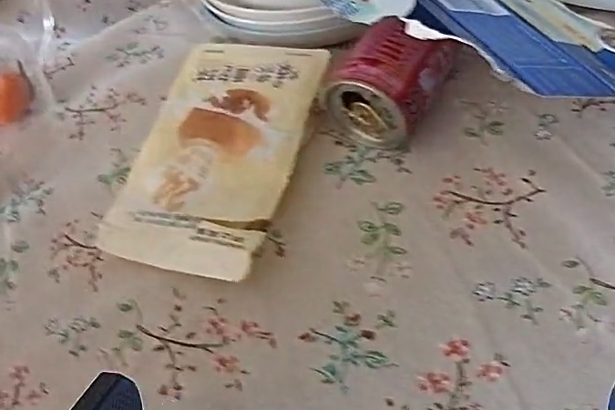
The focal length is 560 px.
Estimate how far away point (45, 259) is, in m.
0.270
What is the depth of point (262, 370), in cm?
22.9
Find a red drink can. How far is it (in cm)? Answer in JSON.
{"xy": [387, 81], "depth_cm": 26.7}
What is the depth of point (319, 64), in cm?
31.1
